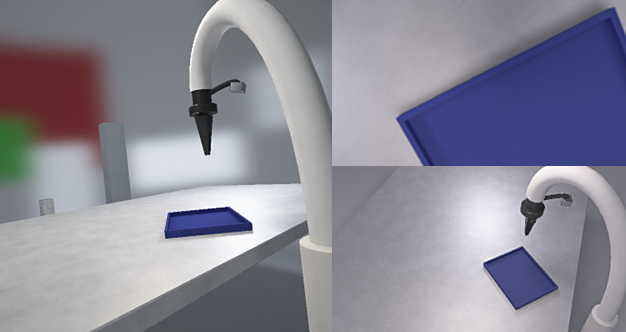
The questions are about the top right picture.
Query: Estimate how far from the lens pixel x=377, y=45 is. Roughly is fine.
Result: About 13 inches from the camera.
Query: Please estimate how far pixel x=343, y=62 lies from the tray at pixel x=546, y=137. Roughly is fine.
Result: approx 9 inches
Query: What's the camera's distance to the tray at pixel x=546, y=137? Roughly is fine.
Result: I'd estimate 13 inches.
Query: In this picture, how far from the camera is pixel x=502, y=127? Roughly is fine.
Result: Estimated at 13 inches.
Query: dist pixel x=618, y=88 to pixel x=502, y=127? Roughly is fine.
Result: It comes to 5 inches.
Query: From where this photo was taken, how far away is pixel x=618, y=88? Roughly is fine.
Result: It's roughly 13 inches from the lens.
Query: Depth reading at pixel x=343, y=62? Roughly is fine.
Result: The camera is 13 inches from pixel x=343, y=62.
